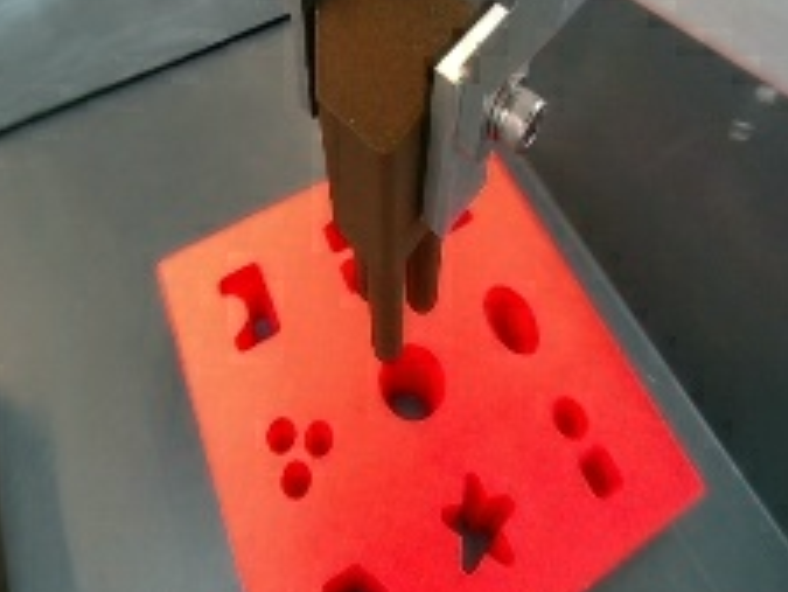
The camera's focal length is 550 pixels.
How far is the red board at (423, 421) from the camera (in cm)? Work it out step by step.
Physical size ≈ 22.6 cm
Edges: (224, 516), (607, 334)
Size in the image = √((607 - 224)² + (516 - 334)²) = 424 px
Distance = focal length · physical size / size in the image = 550 · 22.6 / 424 = 29.3 cm
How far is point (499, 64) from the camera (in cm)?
11.2
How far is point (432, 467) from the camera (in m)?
0.282
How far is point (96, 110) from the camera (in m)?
0.460
